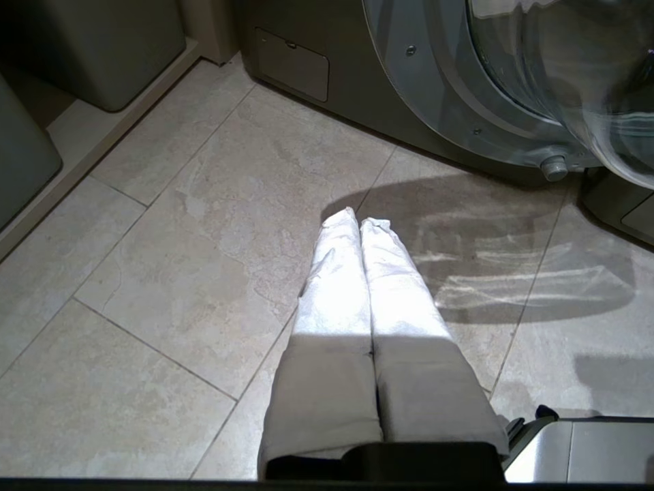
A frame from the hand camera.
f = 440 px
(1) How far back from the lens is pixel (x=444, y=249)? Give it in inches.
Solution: I'd estimate 31.4 in.
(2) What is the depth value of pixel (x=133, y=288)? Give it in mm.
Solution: It's roughly 744 mm from the lens.
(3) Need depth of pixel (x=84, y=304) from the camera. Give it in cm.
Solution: About 72.9 cm.
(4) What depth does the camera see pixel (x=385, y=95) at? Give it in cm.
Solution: Somewhere near 79.8 cm.
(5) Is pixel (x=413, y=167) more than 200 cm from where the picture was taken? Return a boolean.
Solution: False
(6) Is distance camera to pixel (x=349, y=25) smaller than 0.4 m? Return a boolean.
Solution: False
